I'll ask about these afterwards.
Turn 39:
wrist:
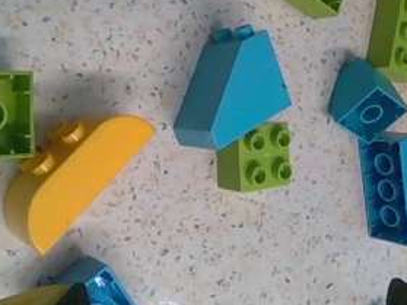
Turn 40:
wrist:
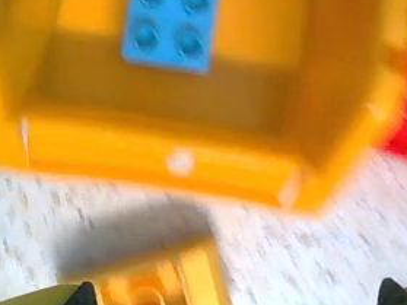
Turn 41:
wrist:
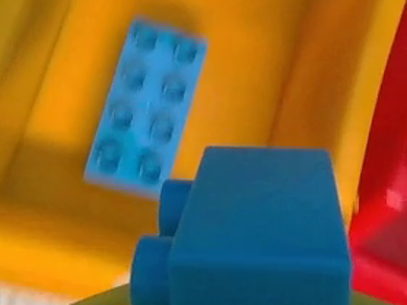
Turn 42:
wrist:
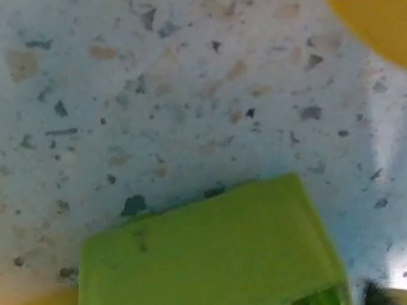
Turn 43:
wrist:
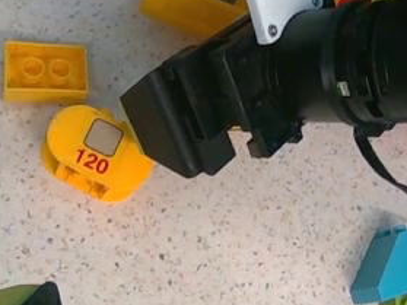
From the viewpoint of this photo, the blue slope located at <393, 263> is 38 cm away.
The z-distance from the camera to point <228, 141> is 29 cm.
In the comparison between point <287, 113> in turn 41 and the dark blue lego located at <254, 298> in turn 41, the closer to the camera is the dark blue lego located at <254, 298> in turn 41.
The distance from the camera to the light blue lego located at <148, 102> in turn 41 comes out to 22 cm.
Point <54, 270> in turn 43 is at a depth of 33 cm.
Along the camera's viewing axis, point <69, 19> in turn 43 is 38 cm out.
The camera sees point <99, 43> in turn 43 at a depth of 38 cm.
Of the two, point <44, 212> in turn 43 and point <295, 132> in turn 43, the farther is point <44, 212> in turn 43.
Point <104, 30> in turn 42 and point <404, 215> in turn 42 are 6 cm apart.
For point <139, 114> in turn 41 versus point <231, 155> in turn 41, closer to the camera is point <231, 155> in turn 41.
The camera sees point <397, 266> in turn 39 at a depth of 37 cm.
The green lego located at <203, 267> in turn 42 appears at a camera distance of 7 cm.
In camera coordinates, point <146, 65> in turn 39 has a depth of 26 cm.
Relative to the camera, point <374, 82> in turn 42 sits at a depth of 8 cm.
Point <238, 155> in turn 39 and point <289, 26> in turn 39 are 8 cm apart.
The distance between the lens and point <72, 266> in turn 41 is 20 cm.
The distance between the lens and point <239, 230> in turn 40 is 24 cm.
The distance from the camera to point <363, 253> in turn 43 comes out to 41 cm.
